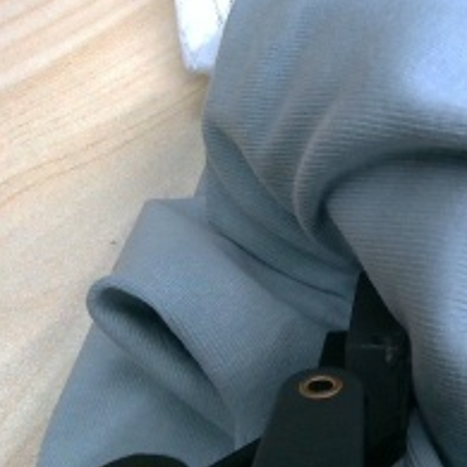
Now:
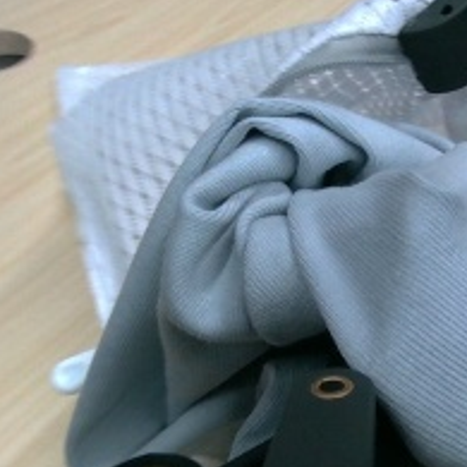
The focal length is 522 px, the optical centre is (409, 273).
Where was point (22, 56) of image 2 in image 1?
out of view
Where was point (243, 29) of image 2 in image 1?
out of view
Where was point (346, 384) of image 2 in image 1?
on the gripper
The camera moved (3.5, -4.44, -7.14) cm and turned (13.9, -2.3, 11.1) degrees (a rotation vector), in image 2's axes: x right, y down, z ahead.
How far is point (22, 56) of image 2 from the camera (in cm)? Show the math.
Match in image 1: out of view, so can't triangulate
Estimated depth ≈ 35.2 cm
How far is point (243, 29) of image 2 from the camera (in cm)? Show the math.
Match in image 1: out of view, so can't triangulate
Estimated depth ≈ 38.3 cm
